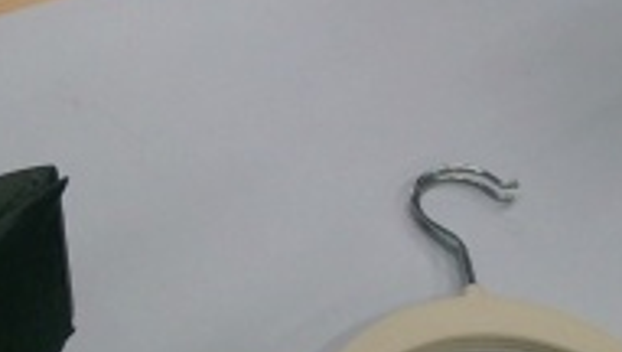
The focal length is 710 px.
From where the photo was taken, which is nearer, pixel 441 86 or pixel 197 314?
pixel 197 314

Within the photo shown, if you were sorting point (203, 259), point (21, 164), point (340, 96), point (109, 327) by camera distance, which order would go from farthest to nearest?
1. point (340, 96)
2. point (21, 164)
3. point (203, 259)
4. point (109, 327)

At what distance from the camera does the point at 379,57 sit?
42.6 cm

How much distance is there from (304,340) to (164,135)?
0.443ft

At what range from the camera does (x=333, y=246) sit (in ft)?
1.040

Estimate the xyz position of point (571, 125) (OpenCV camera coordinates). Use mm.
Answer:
(148, -29, 399)

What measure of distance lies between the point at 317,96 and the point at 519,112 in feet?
0.381

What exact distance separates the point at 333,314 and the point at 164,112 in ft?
0.483

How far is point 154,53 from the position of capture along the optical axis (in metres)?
0.406

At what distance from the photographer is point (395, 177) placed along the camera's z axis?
1.160 feet

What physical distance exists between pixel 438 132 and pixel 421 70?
5.6 cm

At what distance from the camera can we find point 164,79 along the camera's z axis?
15.31 inches

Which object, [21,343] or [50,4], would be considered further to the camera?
[50,4]

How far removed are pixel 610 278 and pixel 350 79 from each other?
175 millimetres

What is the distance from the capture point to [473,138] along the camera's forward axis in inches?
15.00

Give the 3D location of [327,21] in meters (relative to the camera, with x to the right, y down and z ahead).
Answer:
(0.010, -0.099, 0.450)

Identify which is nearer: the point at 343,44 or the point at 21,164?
the point at 21,164

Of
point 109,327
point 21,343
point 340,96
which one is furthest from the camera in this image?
point 340,96

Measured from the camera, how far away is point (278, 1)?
46.1cm

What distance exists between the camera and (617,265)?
327 mm

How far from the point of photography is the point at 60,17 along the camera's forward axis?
1.378 feet

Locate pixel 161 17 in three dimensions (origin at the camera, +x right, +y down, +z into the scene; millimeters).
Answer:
(-92, -97, 431)

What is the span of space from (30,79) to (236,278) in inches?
6.71
